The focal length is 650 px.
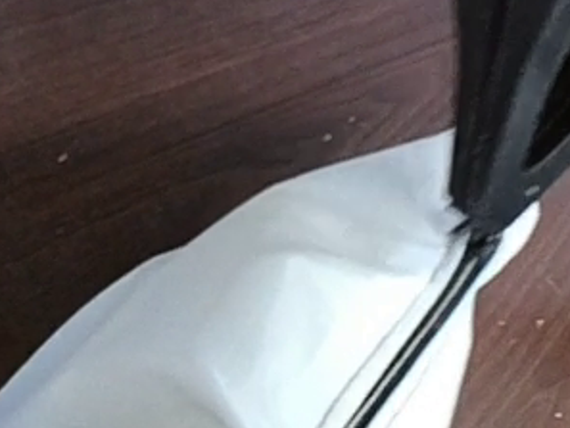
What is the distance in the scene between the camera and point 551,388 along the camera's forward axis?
0.34 meters

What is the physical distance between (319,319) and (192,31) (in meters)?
0.20

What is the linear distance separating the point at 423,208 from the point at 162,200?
0.400 ft

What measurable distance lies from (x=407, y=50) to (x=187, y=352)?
11.88 inches

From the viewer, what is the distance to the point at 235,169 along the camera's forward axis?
0.27m

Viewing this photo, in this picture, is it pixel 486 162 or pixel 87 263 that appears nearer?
pixel 486 162

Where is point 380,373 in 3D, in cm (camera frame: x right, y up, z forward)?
(1.8, -3.1, 12.0)

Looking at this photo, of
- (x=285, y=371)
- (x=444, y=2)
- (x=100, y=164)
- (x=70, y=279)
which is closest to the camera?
(x=285, y=371)

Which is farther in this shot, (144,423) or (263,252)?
(263,252)

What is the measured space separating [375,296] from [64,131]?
0.15m

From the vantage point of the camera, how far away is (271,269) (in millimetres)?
127

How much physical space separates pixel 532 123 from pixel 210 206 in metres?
0.15

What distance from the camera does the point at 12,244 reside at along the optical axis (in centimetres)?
20.8

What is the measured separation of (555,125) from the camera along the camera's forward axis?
5.86 inches

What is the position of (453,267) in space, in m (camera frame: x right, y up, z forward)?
(0.038, -0.013, 0.144)

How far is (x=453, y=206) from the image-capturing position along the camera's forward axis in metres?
0.15

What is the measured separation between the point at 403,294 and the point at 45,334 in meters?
0.13

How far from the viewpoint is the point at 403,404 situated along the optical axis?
12.4cm

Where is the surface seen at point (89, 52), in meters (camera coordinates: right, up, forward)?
(-0.080, 0.065, 0.251)

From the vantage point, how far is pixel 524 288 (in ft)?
1.17

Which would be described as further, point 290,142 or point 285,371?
point 290,142

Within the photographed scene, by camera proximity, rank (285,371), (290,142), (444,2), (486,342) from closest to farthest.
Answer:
(285,371), (290,142), (486,342), (444,2)

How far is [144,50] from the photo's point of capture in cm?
26.6
